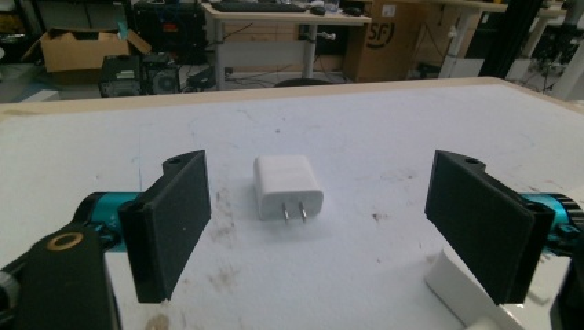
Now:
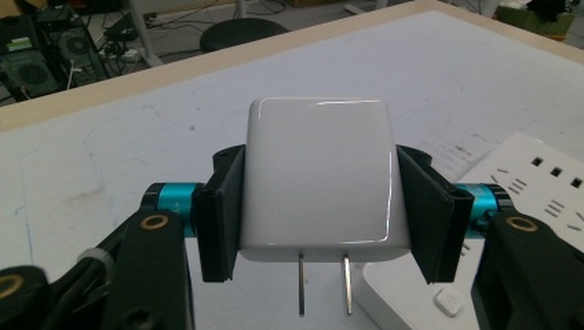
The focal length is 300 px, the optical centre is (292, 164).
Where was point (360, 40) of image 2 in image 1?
[429, 95]
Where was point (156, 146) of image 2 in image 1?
[247, 138]
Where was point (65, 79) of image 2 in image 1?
hidden
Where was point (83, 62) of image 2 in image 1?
hidden
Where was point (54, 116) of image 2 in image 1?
[166, 105]
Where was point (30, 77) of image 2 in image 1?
hidden
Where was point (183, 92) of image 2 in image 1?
[272, 106]
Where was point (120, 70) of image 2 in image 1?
hidden
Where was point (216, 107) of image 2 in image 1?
[299, 121]
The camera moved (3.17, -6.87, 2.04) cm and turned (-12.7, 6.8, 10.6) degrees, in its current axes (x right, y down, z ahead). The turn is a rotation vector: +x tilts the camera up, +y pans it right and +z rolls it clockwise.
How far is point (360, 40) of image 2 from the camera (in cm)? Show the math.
In image 1: (429, 95)
Lens distortion: small
Corrected for the turn = (429, 95) rotated by (12.7, -6.8, -10.6) degrees = (376, 3)
Shift in y = 3 - 40 = -37 px
Pixels from centre = 3 - 164 = -161 px
Depth = (focal length × move down - pixels from centre × move ahead) / shift = (300 × (-6.87) - (-161) × 2.04) / (-37) = (-2061 - (-328.44)) / (-37) = -1732.56 / (-37) = 46.8 cm
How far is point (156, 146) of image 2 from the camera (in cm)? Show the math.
In image 1: (247, 138)
Lens distortion: small
Corrected for the turn = (247, 138) rotated by (12.7, -6.8, -10.6) degrees = (196, 80)
Shift in y = 80 - 146 = -66 px
Pixels from centre = 80 - 164 = -84 px
Depth = (focal length × move down - pixels from centre × move ahead) / shift = (300 × (-6.87) - (-84) × 2.04) / (-66) = (-2061 - (-171.36)) / (-66) = -1889.64 / (-66) = 28.6 cm
